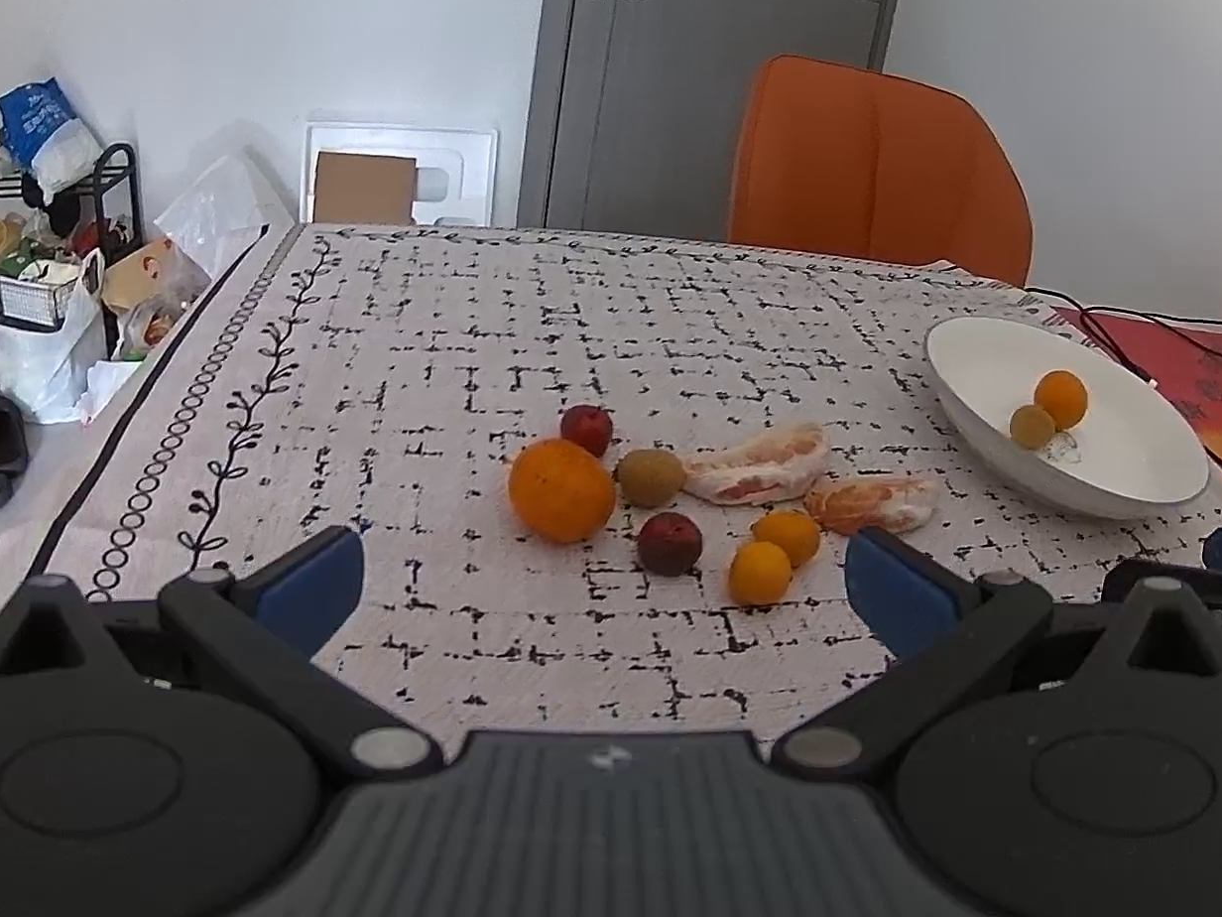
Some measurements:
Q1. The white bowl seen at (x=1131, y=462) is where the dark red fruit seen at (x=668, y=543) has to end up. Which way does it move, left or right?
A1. right

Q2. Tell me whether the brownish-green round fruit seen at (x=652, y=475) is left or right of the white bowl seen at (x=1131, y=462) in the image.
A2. left

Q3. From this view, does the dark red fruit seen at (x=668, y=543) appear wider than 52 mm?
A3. no

